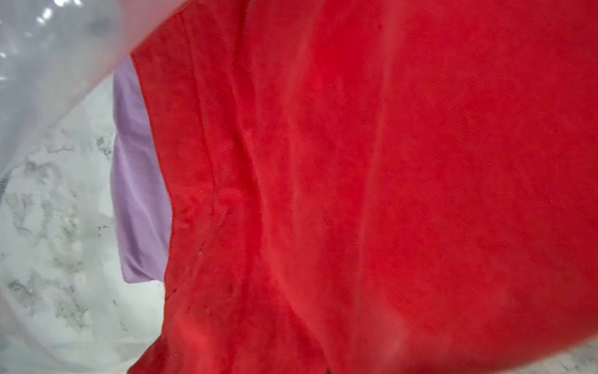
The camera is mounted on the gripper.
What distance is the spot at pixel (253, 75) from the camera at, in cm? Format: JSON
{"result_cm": 18.5}

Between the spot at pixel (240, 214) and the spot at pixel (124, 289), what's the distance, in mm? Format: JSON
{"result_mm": 212}

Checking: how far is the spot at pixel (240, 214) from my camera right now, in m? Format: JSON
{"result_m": 0.188}

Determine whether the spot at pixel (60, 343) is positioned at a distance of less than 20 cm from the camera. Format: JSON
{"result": false}

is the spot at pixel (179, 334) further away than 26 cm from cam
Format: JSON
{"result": false}

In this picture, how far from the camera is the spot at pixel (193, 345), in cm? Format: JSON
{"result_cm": 17.6}

